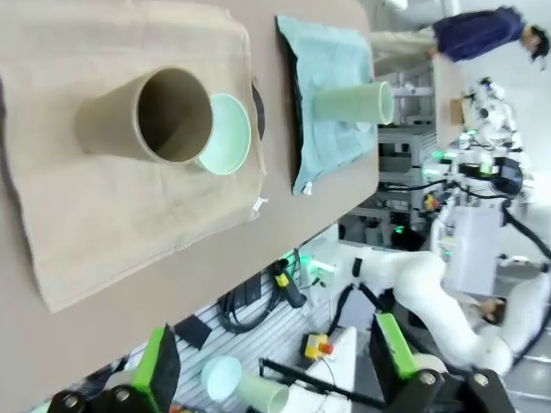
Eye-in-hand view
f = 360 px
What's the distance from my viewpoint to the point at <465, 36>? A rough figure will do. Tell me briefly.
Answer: About 205 cm.
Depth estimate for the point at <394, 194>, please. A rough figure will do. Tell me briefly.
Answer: Roughly 267 cm.
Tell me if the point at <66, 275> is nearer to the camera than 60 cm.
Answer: yep
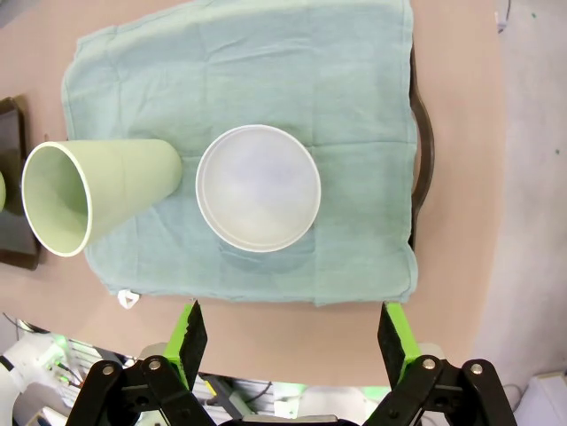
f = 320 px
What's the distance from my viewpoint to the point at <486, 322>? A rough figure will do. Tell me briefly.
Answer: About 127 cm.
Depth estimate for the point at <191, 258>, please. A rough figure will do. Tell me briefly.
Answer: Roughly 36 cm.
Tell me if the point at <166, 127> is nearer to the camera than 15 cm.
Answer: nope
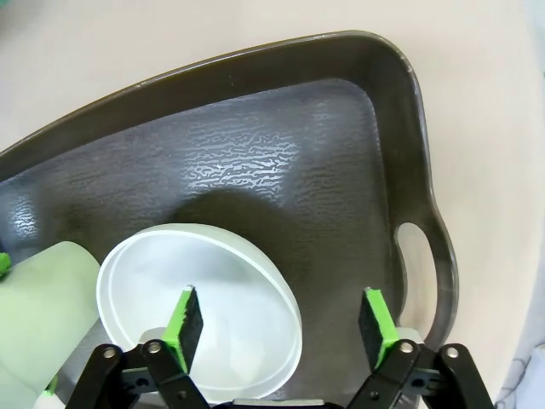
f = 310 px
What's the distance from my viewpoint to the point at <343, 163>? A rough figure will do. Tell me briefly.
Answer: About 17 cm.
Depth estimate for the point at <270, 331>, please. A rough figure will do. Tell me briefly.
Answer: Roughly 18 cm.
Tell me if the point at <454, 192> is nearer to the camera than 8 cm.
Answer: nope
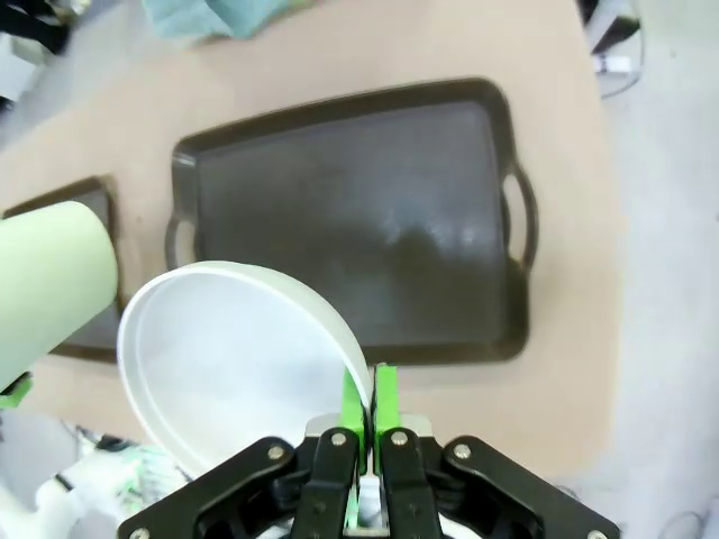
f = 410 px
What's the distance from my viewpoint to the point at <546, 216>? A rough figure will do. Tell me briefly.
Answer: About 38 cm.
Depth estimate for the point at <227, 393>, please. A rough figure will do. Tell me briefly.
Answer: Roughly 18 cm.
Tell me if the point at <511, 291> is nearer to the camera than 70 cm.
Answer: yep
